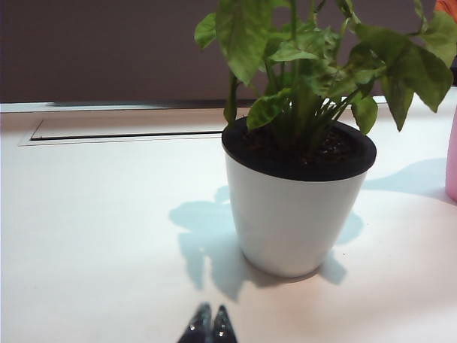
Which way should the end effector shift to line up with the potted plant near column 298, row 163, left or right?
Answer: Right.
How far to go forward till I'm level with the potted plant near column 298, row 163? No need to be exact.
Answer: 17 cm.
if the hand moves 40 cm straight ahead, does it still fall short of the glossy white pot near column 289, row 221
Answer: No.
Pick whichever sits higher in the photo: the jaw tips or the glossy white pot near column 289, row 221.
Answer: The glossy white pot near column 289, row 221.
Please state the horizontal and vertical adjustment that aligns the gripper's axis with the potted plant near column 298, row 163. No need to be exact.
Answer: Right: 5 cm; down: 4 cm.
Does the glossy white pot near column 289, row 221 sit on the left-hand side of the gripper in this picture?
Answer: No.
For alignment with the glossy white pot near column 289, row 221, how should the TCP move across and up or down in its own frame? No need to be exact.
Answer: Right: 4 cm; down: 8 cm.
